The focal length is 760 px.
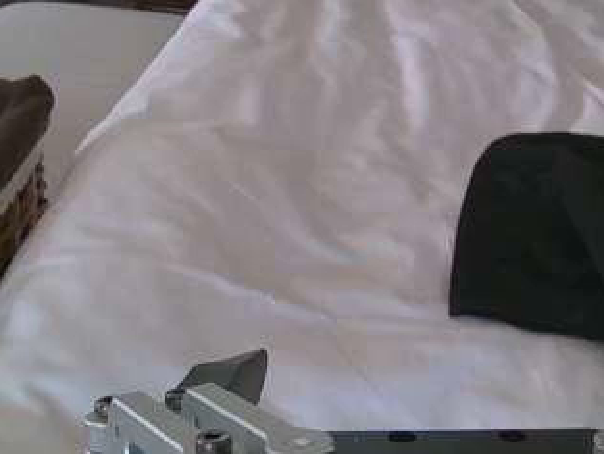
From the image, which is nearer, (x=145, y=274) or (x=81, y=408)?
(x=81, y=408)

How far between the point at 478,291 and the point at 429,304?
0.030 metres

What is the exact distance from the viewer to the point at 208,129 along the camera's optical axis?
55.4 centimetres

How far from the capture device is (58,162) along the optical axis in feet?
2.971

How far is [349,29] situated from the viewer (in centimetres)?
91.4

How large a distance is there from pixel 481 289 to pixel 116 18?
1272 mm

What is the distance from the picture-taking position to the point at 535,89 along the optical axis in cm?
77.8

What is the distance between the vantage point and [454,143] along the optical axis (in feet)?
2.139

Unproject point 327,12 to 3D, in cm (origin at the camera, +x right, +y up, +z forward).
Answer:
(3.5, 28.1, 98.7)

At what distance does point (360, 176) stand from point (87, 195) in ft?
0.677

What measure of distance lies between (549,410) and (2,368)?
237 mm

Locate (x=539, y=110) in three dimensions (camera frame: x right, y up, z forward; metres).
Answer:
(0.237, 0.116, 0.732)

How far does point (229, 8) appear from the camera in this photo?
91.0 cm

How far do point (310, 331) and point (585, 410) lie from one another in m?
0.139

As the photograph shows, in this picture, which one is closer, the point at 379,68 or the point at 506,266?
the point at 506,266

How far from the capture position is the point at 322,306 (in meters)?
0.408

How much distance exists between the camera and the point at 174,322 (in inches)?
14.08

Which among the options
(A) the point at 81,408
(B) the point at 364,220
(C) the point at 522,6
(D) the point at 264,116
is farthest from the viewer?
(C) the point at 522,6

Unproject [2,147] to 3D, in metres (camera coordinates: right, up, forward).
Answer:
(-0.176, 0.048, 0.476)

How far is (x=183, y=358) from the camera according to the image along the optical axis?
344mm

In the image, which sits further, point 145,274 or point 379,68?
point 379,68

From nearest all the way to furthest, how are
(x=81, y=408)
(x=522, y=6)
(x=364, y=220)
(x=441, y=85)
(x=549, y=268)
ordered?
(x=81, y=408), (x=549, y=268), (x=364, y=220), (x=441, y=85), (x=522, y=6)

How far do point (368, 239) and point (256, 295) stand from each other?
11.2 cm
